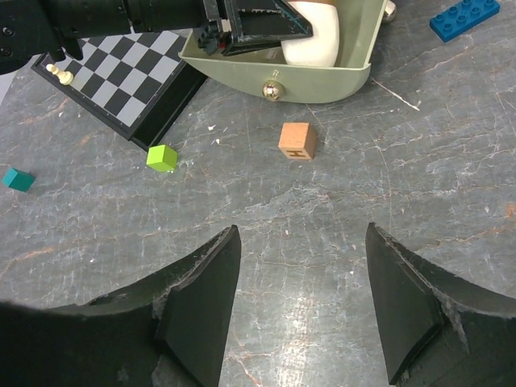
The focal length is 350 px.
the lime-green brick at column 161, row 157 distance from fingertips (centimeters): 33.5
distance from fingertips to the tan cube (centimeters): 22.7
the chessboard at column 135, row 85 left/right of gripper: left
remaining end effector advance to the chessboard (centimeters): 33.1
